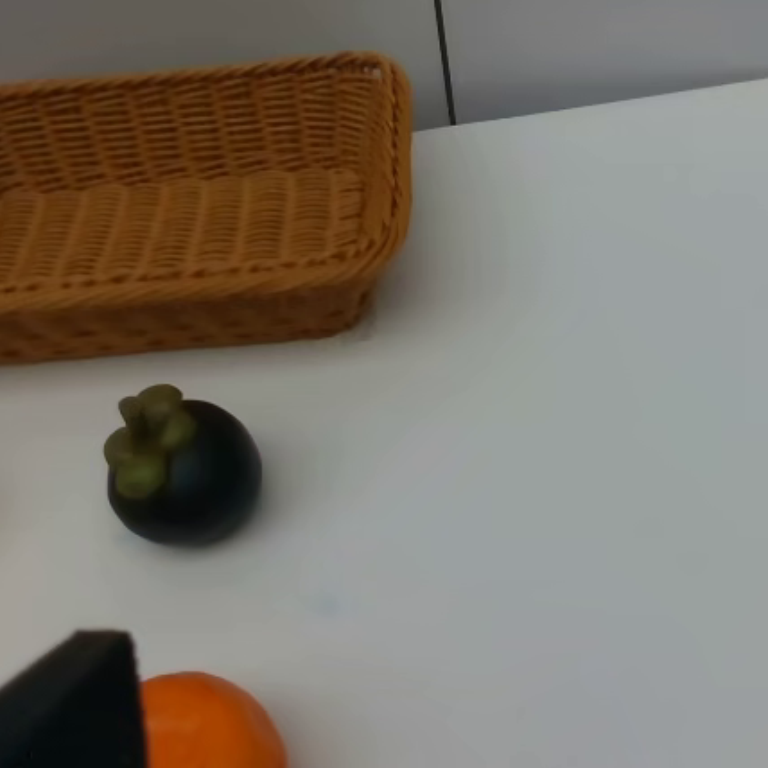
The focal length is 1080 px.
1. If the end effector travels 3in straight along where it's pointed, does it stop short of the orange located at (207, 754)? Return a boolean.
True
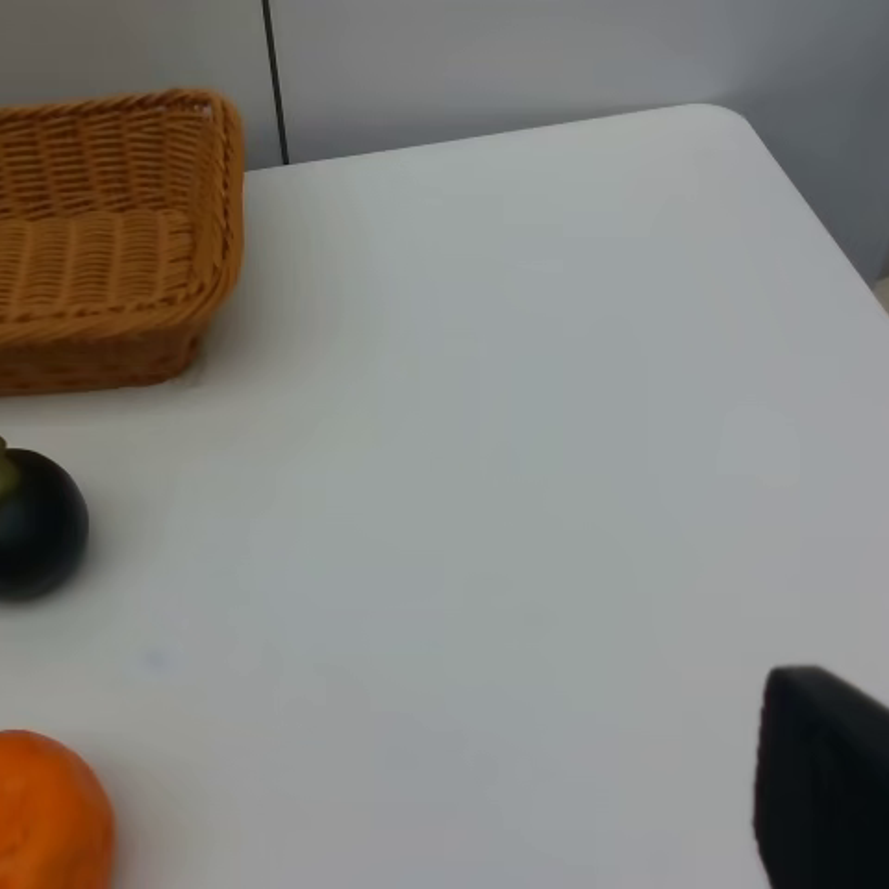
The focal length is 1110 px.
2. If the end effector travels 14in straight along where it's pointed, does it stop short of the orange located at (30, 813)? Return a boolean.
False
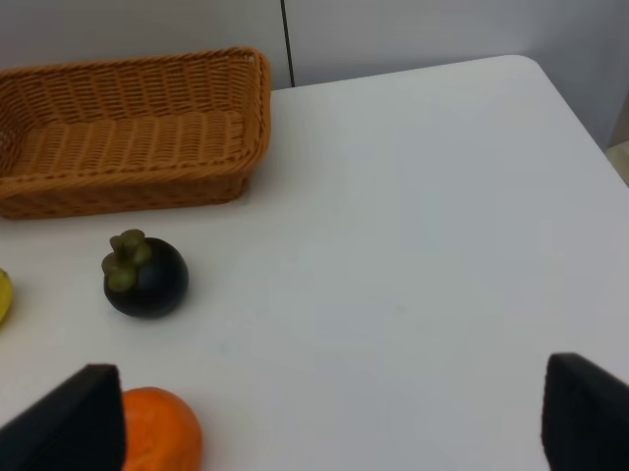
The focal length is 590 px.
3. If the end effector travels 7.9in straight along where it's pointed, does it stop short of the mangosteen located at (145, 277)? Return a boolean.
True
